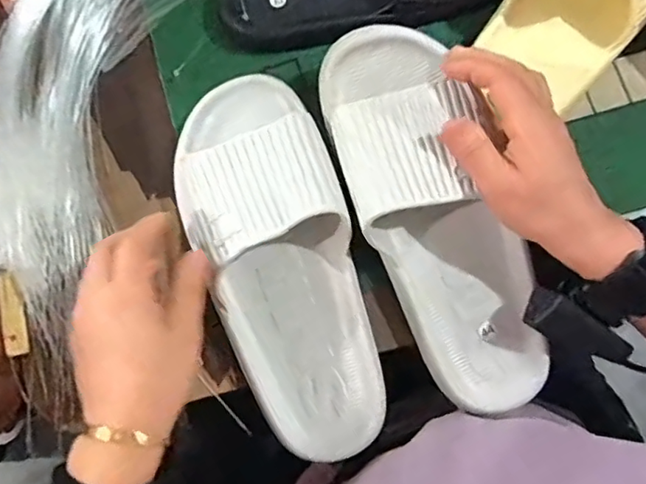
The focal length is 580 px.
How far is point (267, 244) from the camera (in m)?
0.380
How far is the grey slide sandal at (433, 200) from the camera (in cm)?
41.1
